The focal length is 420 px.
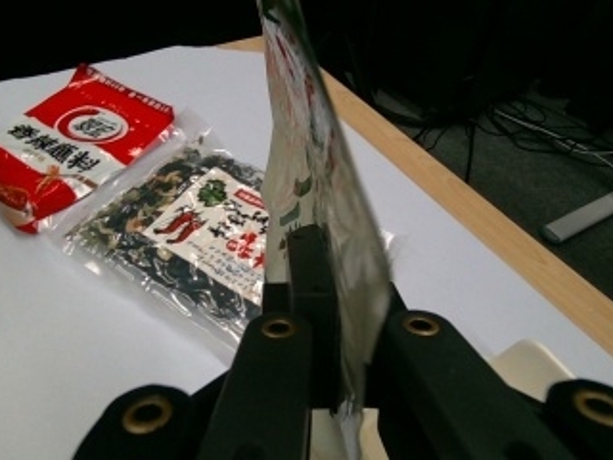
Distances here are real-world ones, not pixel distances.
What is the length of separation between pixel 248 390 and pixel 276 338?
1.3 centimetres

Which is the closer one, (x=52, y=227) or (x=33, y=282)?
(x=33, y=282)

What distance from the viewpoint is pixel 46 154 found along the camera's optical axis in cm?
40.7

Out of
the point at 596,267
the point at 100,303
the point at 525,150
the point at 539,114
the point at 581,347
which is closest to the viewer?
the point at 100,303

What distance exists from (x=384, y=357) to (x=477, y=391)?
1.9 centimetres

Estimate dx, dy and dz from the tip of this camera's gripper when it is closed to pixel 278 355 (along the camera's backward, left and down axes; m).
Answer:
(0.049, 0.008, 0.013)

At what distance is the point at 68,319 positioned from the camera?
309 millimetres

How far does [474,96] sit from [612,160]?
2.082 ft

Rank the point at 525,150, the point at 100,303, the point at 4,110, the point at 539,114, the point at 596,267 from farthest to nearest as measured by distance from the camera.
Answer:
the point at 539,114
the point at 525,150
the point at 596,267
the point at 4,110
the point at 100,303

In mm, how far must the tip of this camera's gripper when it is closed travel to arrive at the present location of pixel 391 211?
323

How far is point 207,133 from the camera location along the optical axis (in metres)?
0.43

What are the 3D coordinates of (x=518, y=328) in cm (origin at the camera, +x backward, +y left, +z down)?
(-35.3, -17.6, 8.2)

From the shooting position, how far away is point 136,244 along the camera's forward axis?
339 millimetres

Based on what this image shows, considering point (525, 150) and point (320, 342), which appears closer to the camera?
point (320, 342)

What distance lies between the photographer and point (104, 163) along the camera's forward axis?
1.359 ft

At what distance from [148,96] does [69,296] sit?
26.8 centimetres

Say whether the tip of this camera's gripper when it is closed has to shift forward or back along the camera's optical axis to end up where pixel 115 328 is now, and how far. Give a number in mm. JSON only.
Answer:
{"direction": "forward", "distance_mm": 197}

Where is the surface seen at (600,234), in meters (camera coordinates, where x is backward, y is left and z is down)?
(-1.431, -0.981, 0.016)

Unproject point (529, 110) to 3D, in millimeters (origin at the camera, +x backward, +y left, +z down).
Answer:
(-1889, -989, -532)

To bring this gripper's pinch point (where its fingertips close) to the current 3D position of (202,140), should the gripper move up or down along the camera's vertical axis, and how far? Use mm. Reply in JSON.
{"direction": "up", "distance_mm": 101}

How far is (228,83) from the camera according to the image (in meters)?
0.55

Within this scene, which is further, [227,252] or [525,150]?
[525,150]

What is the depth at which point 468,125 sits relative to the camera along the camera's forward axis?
176.5 cm

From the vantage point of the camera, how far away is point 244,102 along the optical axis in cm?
52.3

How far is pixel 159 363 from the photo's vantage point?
29.7 centimetres

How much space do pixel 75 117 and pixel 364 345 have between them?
1.619ft

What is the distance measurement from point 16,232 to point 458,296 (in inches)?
15.45
